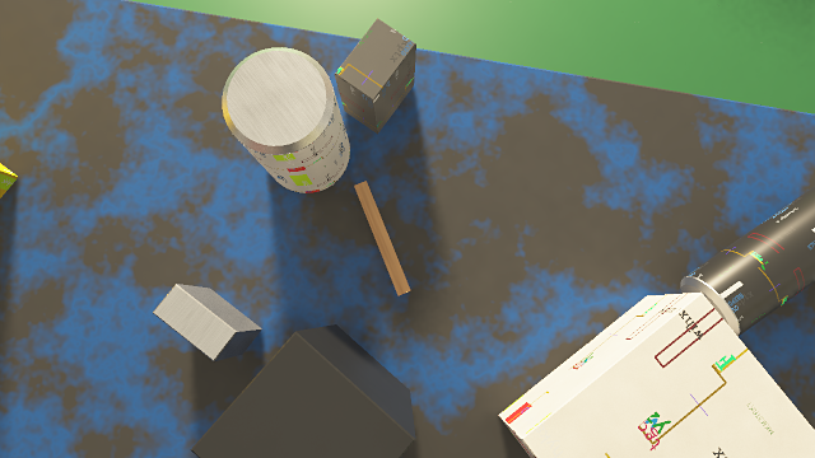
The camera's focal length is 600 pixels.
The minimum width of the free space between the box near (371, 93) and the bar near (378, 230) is 0.039 m.
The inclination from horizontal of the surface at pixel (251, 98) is 0 degrees.
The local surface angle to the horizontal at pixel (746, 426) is 0 degrees.
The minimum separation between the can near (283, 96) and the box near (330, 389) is 0.102 m.
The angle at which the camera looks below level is 82 degrees.
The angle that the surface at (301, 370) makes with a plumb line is 90 degrees.
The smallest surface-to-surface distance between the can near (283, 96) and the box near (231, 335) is 0.095 m.
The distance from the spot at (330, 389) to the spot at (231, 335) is 0.132 m.
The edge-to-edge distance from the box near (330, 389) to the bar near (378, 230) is 0.047 m.
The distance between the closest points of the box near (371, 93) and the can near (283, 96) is 0.011 m.
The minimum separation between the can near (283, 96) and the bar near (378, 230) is 0.012 m.
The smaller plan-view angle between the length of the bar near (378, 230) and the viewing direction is 27 degrees.
